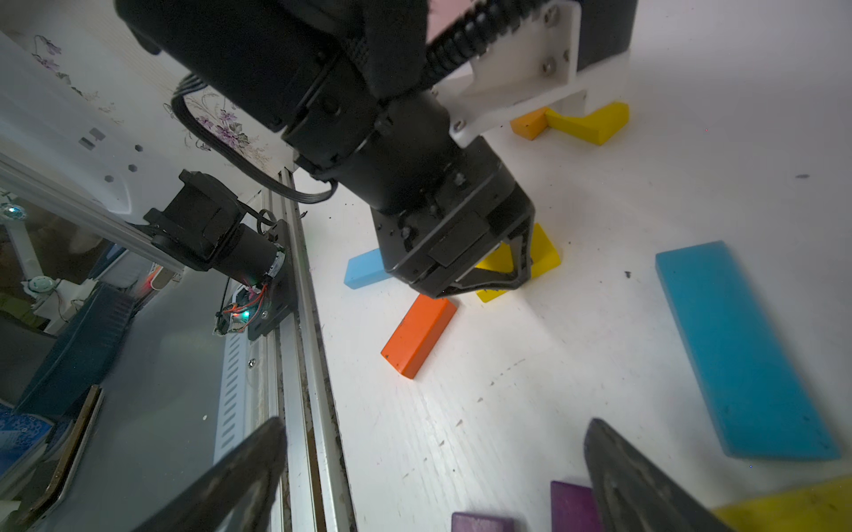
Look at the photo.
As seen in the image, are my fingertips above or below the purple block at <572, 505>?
Above
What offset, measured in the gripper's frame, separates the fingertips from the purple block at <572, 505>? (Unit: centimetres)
6.4 cm to the right, 6.2 cm down, 1.3 cm forward
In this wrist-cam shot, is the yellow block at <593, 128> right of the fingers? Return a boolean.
True
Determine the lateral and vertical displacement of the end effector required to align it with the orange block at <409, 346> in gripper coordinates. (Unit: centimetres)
1.5 cm to the left, 6.0 cm down
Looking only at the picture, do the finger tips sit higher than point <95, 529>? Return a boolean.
True
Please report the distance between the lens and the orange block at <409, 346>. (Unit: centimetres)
21.9 cm
